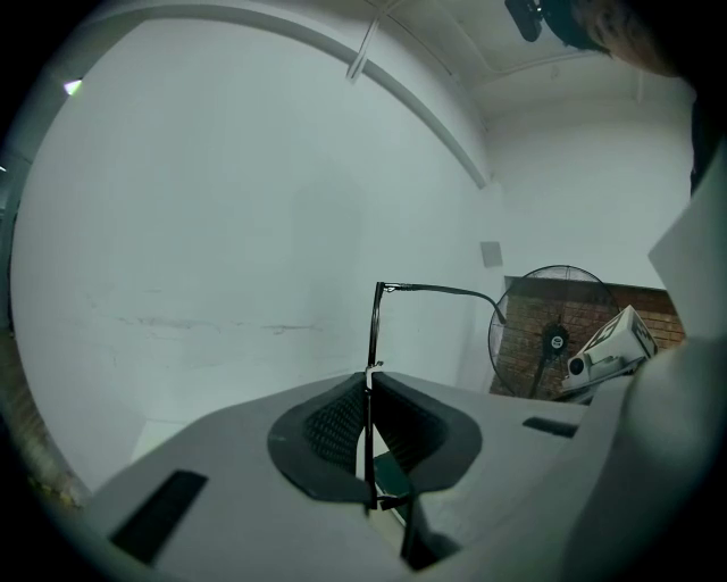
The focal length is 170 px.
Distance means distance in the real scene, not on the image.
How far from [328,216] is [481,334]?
4.456 feet

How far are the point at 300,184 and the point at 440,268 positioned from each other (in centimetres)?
70.6

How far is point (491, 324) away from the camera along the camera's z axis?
3.732 feet

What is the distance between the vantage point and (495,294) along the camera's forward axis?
3.724 ft

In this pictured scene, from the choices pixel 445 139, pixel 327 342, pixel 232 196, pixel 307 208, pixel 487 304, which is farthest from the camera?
pixel 487 304

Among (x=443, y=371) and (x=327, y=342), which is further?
(x=443, y=371)

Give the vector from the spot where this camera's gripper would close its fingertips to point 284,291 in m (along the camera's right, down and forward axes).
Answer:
(-0.210, -0.050, 0.302)

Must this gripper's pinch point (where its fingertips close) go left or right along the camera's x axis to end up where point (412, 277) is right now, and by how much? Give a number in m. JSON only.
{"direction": "right", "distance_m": 0.193}

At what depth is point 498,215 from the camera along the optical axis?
113.2 cm

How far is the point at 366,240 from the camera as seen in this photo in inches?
21.32

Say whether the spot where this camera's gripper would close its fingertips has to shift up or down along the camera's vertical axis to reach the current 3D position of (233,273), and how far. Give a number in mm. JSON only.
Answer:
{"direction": "up", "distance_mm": 92}

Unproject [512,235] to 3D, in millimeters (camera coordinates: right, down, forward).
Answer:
(1160, -425, 1059)

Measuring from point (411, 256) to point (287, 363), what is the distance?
583 millimetres

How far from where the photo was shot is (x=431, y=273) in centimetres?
76.5

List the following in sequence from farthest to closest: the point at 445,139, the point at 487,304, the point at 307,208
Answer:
1. the point at 487,304
2. the point at 445,139
3. the point at 307,208

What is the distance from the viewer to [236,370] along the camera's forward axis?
35.1cm

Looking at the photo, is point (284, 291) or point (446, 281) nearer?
point (284, 291)

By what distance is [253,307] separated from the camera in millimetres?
371

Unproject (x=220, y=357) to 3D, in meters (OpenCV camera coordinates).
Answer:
(-0.346, 0.163, 0.328)

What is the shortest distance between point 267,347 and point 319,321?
0.517ft

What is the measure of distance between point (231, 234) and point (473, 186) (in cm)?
148.4

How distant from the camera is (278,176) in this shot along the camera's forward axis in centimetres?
36.3

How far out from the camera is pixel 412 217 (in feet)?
2.181

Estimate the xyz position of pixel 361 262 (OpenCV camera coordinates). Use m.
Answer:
(-0.008, -0.090, 0.540)

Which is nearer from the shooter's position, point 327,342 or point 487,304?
point 327,342

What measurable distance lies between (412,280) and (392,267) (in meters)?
0.129

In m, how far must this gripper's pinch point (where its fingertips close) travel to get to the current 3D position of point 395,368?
0.652
